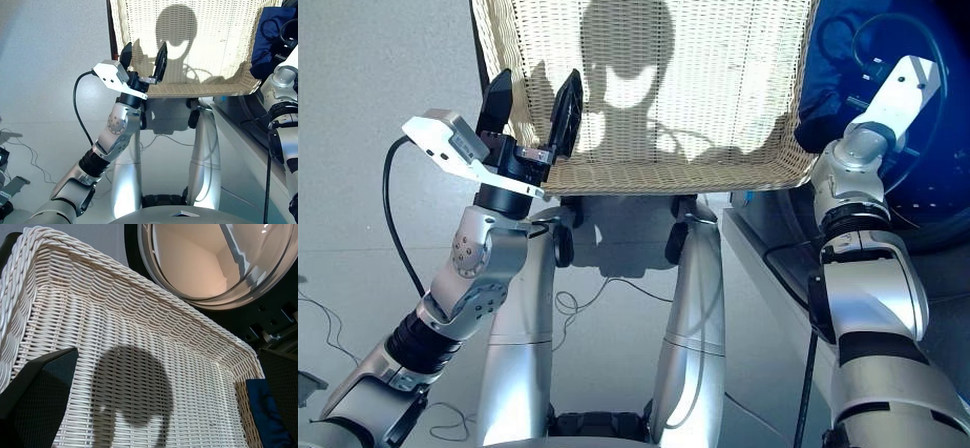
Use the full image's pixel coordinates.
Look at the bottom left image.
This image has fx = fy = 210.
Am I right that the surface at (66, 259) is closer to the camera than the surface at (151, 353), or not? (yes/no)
yes
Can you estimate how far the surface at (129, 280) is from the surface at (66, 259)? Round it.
8cm
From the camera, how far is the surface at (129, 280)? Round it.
28cm
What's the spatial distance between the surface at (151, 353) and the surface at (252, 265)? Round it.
21cm
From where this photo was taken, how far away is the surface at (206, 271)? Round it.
40cm
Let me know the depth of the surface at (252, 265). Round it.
34cm
